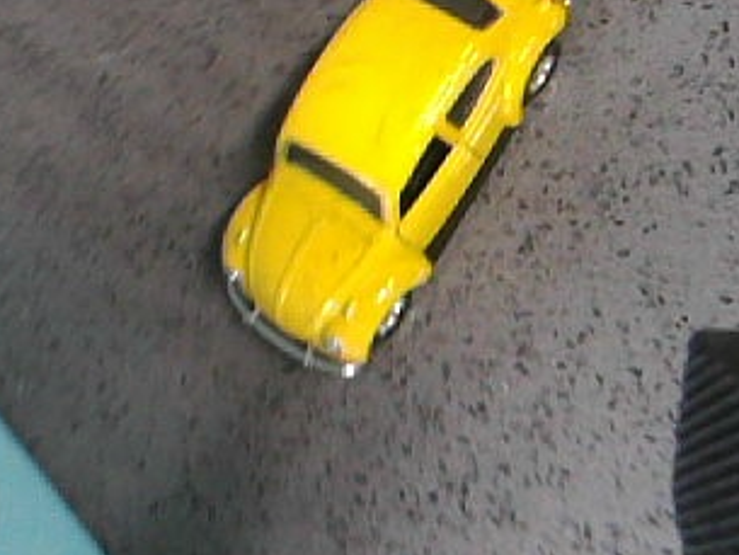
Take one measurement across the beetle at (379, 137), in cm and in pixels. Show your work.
Actual size ~ 4.8 cm
Endpoints: (299, 88), (471, 193)
Apparent size = sqrt((471 - 299)**2 + (193 - 88)**2) = 202 px
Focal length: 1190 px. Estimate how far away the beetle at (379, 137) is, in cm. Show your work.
Depth = focal length * actual size / apparent size = 1190 * 4.8 / 202 = 28.3 cm
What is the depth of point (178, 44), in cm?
33.4
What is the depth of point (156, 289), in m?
0.317
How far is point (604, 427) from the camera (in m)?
0.271
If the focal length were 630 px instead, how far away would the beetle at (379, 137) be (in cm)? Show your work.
Depth = focal length * actual size / apparent size = 630 * 4.8 / 202 = 15.0 cm
